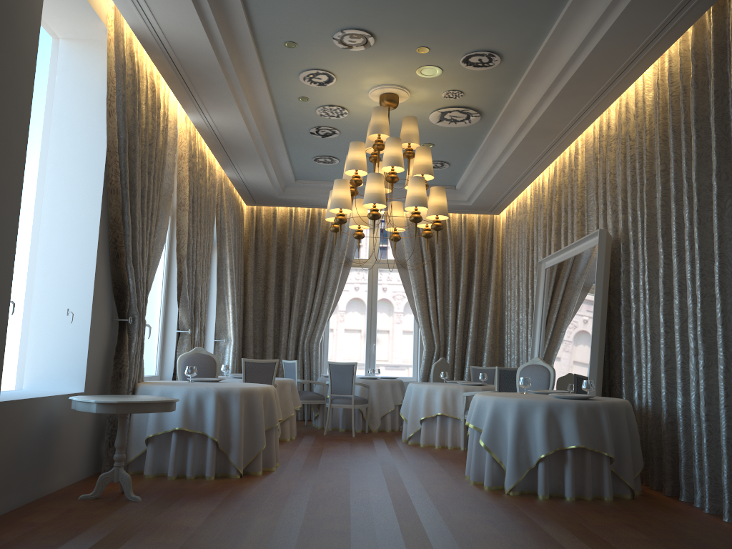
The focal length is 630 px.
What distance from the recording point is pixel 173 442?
228 inches

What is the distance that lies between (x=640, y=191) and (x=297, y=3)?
3.90m

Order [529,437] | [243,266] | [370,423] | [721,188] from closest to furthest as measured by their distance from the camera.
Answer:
[721,188] → [529,437] → [370,423] → [243,266]

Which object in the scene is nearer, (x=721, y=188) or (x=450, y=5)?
(x=721, y=188)

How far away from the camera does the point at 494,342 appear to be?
12.0 metres

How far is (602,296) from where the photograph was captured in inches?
266

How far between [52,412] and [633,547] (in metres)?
4.32

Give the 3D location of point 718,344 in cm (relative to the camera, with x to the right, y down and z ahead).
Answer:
(276, 54, 495)

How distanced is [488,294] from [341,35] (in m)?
7.26

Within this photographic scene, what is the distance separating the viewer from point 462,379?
12.2 meters

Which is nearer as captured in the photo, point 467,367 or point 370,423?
point 370,423

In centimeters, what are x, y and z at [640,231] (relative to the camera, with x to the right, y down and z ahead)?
(282, -45, 653)

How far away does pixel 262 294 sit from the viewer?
12.3 m

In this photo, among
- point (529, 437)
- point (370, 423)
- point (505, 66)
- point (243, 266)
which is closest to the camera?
point (529, 437)

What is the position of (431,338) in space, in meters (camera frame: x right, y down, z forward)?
(1.24, 1.21, 11.98)

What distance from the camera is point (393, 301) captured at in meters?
19.1

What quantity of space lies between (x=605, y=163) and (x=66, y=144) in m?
5.87

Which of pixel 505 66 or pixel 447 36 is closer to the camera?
pixel 447 36

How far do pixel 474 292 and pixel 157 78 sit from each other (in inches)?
284

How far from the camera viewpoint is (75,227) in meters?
5.77

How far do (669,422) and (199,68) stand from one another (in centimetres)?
573

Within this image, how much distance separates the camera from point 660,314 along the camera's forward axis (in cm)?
593

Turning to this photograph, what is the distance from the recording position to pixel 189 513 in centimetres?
450
